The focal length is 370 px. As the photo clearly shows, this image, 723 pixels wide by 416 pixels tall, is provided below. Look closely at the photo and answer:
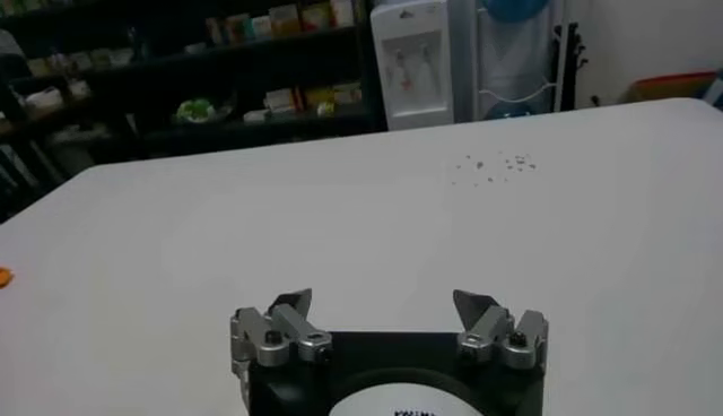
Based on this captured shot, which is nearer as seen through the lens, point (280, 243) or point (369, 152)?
point (280, 243)

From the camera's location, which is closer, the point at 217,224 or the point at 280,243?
the point at 280,243

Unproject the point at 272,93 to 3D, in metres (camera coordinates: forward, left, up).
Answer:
(1.959, 0.493, 0.616)

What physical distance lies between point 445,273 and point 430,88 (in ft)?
4.471

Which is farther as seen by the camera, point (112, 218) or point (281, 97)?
point (281, 97)

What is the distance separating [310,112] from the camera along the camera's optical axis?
1.894 meters

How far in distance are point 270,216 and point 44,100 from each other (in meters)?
1.882

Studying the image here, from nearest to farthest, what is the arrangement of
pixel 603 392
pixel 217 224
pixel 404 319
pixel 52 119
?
pixel 603 392 → pixel 404 319 → pixel 217 224 → pixel 52 119

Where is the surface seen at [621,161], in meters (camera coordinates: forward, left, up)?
(0.473, -0.331, 0.063)

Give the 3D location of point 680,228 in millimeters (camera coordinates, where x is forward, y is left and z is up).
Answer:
(362, -311, -19)

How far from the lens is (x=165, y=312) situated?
0.408 metres

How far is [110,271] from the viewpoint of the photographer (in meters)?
0.494

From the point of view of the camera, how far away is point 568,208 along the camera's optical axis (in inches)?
16.46

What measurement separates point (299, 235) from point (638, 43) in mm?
1932

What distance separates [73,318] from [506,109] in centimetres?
173.1

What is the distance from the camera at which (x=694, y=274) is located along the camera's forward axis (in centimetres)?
31.8

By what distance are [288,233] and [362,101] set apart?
1.496m

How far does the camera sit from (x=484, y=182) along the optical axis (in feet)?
1.618

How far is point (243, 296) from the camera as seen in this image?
40.4cm

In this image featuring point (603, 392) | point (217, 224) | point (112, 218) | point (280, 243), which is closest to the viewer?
point (603, 392)

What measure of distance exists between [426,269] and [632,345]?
18.0 cm

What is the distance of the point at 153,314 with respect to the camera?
0.409 m

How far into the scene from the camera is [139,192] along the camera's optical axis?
68.4 centimetres
